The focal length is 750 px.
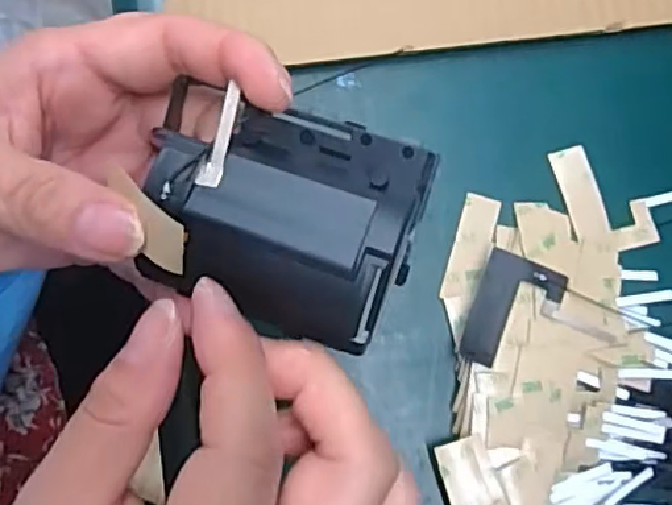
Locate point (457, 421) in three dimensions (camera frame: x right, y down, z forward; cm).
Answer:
(4.2, 5.9, 27.1)

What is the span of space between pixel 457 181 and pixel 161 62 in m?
0.139

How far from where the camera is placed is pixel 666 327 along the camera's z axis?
0.932 ft

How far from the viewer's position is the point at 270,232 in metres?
0.171

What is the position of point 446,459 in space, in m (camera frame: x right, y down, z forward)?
(0.036, 0.070, 0.265)

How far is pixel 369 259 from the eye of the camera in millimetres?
168

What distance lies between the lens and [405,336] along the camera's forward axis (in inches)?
11.10

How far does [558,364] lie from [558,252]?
1.60 inches

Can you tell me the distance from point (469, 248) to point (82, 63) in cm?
16.0

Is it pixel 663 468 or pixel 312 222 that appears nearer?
pixel 312 222

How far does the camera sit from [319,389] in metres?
0.169

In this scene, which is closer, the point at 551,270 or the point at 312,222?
the point at 312,222

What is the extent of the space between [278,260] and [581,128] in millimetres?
170

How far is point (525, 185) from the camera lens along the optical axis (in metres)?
0.291

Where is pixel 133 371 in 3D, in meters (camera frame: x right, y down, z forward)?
(-0.046, 0.026, 0.165)

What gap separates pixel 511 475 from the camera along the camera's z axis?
0.868 feet

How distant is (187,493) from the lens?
0.499ft

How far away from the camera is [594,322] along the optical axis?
27.6 centimetres

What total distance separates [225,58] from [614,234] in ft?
0.582

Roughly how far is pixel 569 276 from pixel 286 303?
0.139m

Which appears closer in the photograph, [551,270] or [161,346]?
[161,346]
